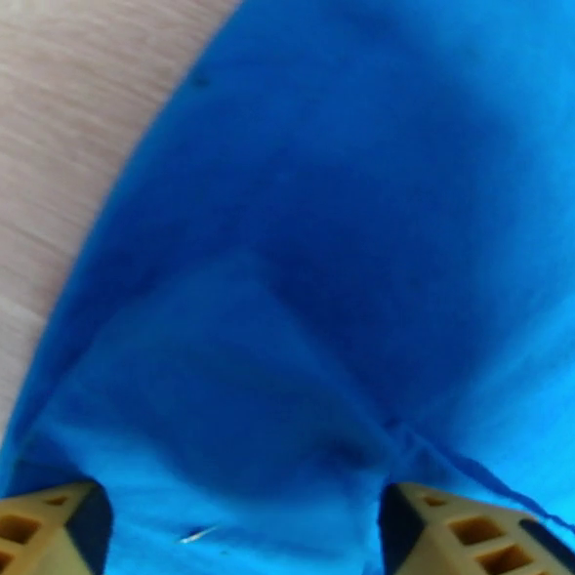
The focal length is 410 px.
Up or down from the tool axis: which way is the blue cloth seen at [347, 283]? up
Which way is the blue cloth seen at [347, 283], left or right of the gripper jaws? right
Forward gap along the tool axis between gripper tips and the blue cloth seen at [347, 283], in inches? 0.4
